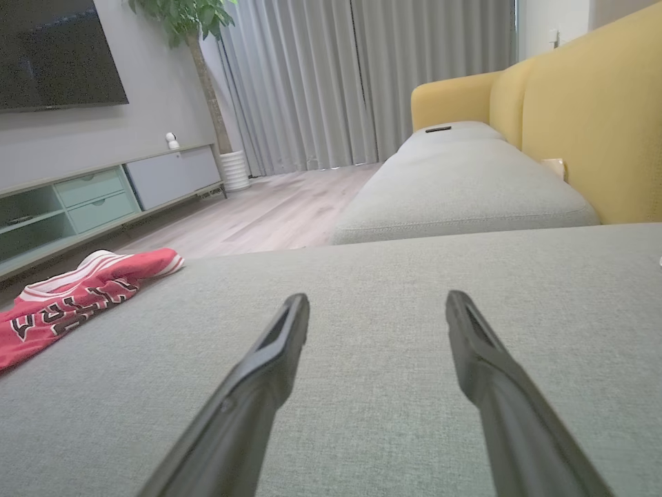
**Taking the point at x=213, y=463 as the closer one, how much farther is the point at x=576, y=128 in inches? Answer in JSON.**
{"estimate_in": 28.8}

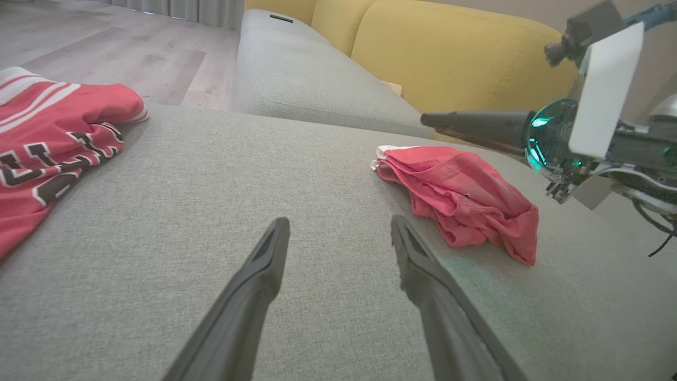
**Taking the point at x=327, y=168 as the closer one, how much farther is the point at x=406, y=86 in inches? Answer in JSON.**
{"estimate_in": 28.0}

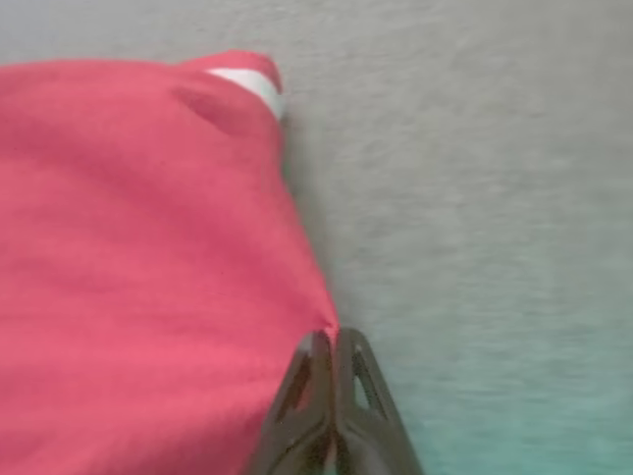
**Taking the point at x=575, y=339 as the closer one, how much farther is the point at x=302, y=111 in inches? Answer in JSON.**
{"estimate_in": 2.6}

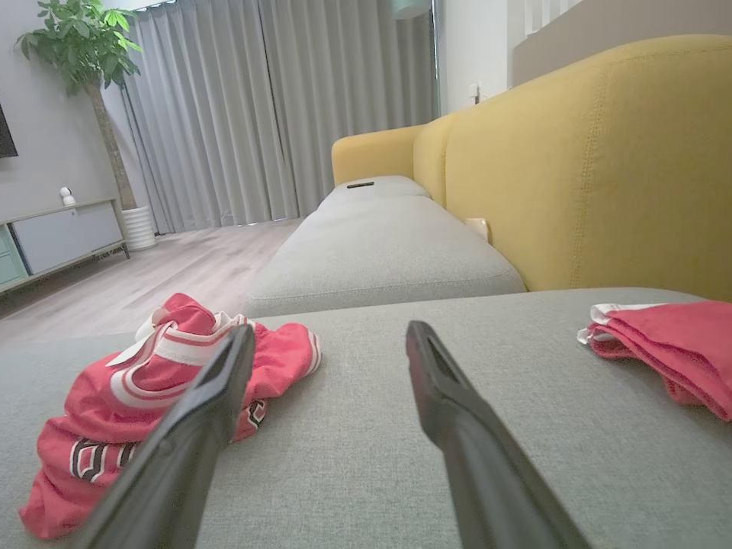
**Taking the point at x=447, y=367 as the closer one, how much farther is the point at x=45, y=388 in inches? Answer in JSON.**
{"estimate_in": 10.9}

